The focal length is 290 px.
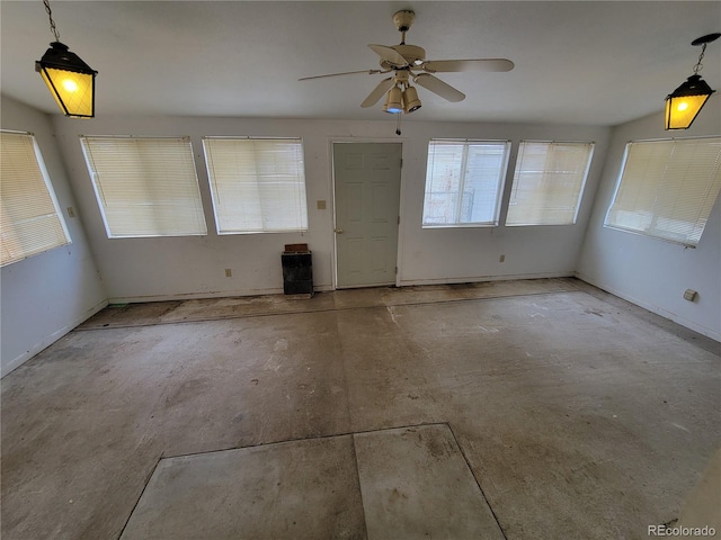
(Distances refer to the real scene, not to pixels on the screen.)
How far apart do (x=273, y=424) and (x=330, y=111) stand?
3.19 m

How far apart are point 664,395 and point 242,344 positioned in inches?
147

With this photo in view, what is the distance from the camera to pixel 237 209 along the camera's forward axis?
377 centimetres

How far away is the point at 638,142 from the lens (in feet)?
12.1

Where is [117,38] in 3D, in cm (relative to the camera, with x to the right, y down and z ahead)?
(-163, -156, 192)

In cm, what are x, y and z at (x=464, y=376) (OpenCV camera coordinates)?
(92, 94, 252)

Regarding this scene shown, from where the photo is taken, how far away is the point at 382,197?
13.0 feet

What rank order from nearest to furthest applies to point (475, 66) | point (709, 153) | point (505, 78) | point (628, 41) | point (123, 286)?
point (475, 66)
point (628, 41)
point (505, 78)
point (709, 153)
point (123, 286)

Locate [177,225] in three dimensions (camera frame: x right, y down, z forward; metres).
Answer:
(-2.38, -0.58, 3.71)

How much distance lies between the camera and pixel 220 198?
3.69 metres

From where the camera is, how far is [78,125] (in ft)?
10.4

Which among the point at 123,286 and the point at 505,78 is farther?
the point at 123,286

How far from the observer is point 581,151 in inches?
163

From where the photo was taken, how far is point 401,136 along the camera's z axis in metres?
3.76

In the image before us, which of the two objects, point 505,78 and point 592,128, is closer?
point 505,78

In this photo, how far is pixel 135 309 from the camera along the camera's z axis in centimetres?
370

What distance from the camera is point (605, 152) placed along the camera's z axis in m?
4.15

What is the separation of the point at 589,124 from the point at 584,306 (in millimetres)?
2504

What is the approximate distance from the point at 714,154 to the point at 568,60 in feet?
7.31

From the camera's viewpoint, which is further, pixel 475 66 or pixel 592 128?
pixel 592 128

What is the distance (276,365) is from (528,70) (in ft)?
11.1

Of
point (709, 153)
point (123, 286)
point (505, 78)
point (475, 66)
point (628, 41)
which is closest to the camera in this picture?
point (475, 66)

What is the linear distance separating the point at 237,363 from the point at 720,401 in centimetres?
400
